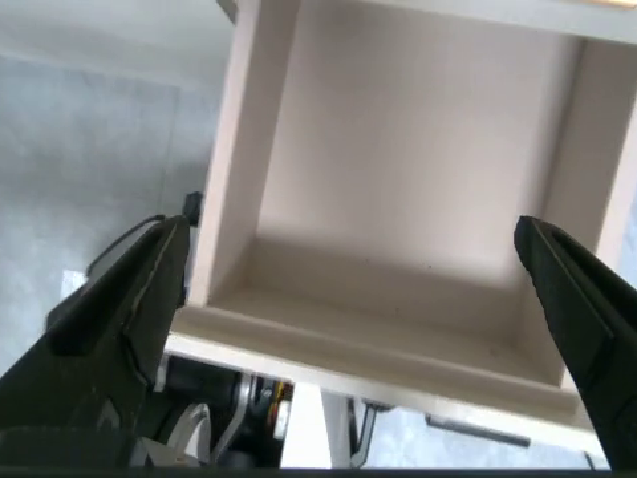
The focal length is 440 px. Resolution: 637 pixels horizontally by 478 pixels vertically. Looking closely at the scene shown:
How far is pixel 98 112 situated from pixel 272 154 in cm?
57.5

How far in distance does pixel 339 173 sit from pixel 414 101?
0.12 meters

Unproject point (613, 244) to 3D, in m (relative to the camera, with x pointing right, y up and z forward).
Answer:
(0.245, -0.005, 0.355)

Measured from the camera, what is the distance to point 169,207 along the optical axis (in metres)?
0.92

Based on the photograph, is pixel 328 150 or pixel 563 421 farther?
pixel 328 150

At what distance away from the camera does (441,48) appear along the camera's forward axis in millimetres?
463

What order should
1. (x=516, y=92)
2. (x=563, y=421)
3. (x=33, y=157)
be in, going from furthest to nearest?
(x=33, y=157), (x=516, y=92), (x=563, y=421)

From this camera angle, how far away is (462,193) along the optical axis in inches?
19.32

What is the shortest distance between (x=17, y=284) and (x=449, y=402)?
3.544ft

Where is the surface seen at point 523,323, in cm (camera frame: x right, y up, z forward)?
(22.0, -9.1, 46.3)

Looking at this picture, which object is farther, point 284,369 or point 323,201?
point 323,201

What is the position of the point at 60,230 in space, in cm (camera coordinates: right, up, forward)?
(-58.5, 2.0, 98.6)

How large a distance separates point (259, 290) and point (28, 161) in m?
0.76

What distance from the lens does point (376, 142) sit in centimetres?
49.8

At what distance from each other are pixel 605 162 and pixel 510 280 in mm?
169

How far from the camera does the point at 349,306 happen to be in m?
0.51

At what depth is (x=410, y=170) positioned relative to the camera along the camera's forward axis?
1.630 feet

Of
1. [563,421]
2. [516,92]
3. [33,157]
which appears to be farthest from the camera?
[33,157]

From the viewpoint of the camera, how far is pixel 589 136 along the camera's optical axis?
404 millimetres

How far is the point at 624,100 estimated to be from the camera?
13.84 inches

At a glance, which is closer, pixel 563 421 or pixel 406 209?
pixel 563 421

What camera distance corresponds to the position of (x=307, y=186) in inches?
20.35

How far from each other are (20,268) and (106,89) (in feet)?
1.59
